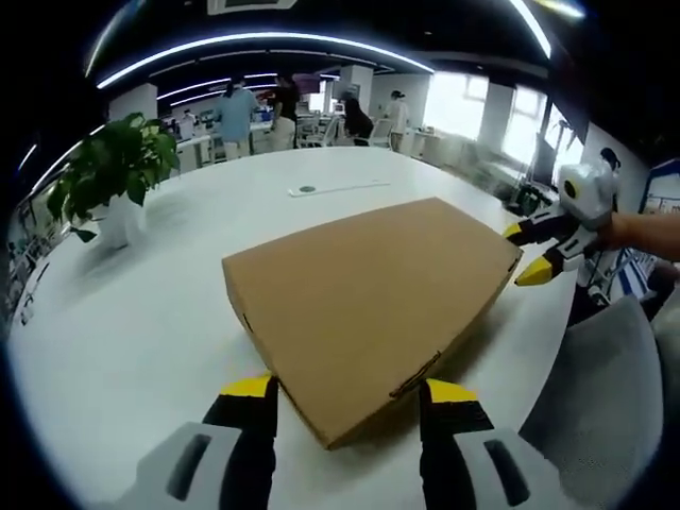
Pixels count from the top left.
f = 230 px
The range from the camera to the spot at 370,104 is 476.6 cm.
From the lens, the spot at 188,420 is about 13.3 cm away.
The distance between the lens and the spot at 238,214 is 40.9 cm.
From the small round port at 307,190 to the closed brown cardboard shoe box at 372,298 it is 45.3 cm.
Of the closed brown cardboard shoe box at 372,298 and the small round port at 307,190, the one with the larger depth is the small round port.
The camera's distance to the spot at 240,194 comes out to 48.7 cm.
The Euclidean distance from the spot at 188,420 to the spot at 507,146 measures 492.0 cm.
